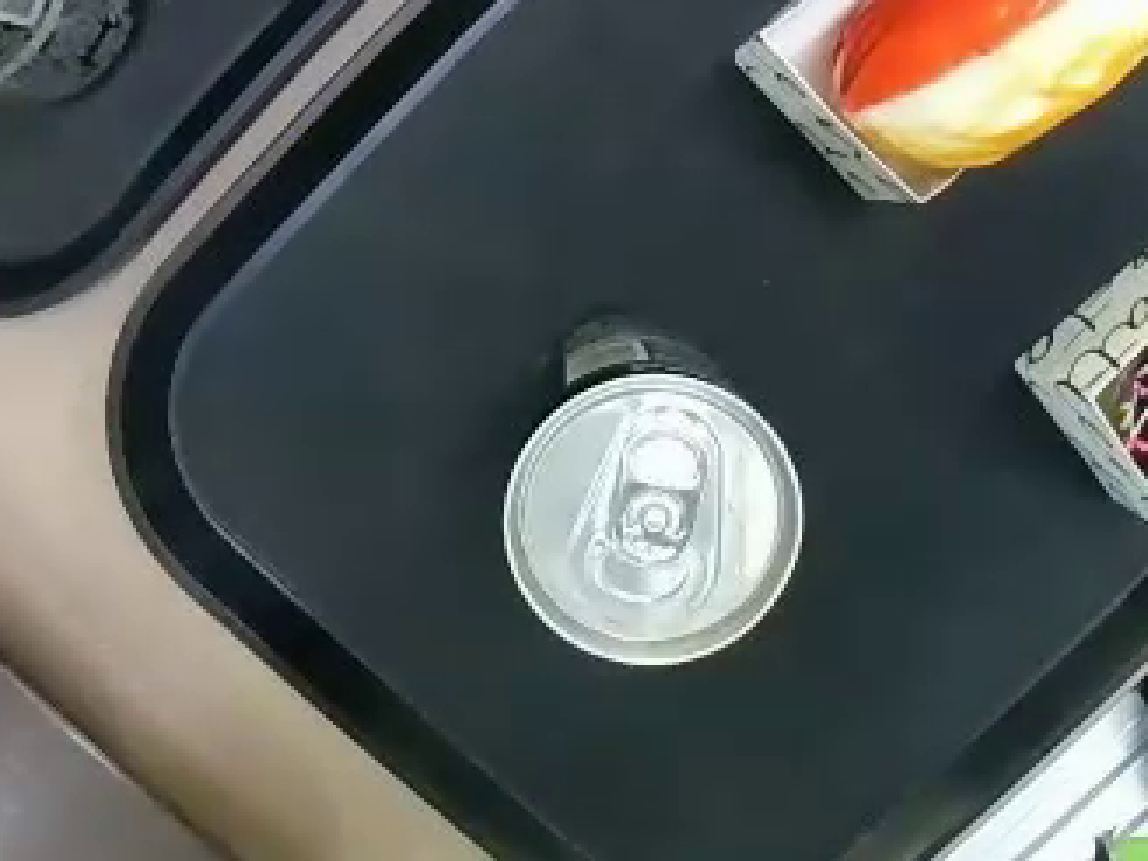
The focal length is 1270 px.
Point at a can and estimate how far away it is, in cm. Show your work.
Location: (652, 512)
Endpoints: (592, 654), (715, 383)
Span in pixels = √((715 − 592)² + (654 − 383)²) = 298 px
Actual span ≈ 5.2 cm
Distance = focal length × actual span ÷ span in pixels = 1270 × 5.2 ÷ 298 = 22.2 cm
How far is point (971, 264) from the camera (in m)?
0.323
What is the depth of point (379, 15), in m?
0.295
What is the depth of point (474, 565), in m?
0.335
